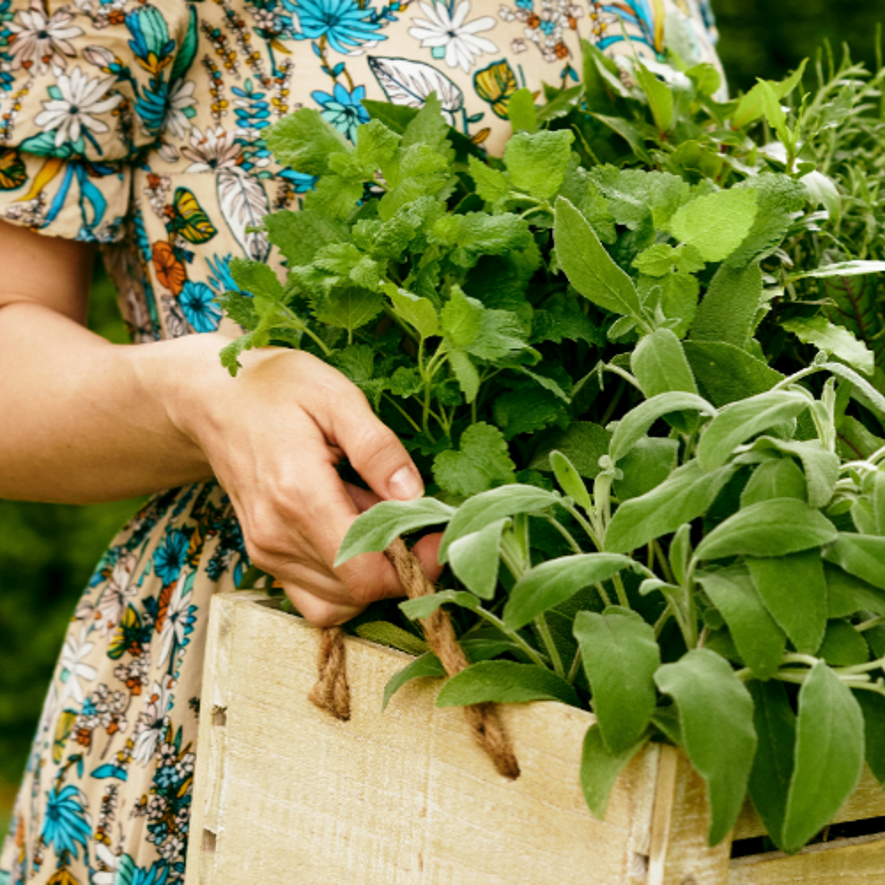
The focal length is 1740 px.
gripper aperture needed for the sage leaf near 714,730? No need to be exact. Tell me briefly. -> Just about 3 cm.
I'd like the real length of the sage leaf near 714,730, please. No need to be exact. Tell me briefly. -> Estimated 7 cm.
